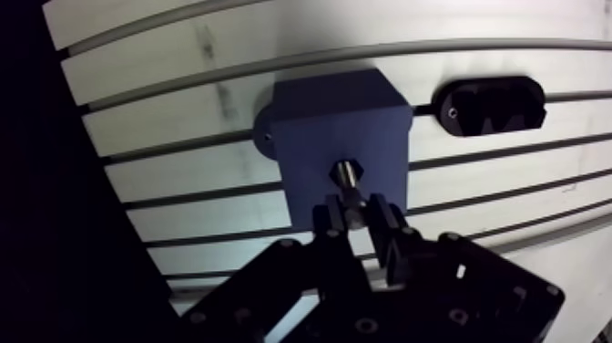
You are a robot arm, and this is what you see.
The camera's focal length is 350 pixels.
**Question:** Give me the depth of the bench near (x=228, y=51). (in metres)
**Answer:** Its depth is about 0.227 metres.

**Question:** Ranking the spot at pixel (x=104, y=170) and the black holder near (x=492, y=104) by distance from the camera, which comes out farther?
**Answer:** The spot at pixel (x=104, y=170) is more distant.

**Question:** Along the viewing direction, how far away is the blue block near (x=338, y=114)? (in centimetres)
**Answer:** Around 17.9 centimetres.

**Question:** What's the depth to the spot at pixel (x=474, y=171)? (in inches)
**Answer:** About 11.2 inches from the camera.

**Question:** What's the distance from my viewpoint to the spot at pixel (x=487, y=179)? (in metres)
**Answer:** The spot at pixel (x=487, y=179) sits about 0.288 metres away.

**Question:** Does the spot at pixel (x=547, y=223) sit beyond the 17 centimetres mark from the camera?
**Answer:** yep

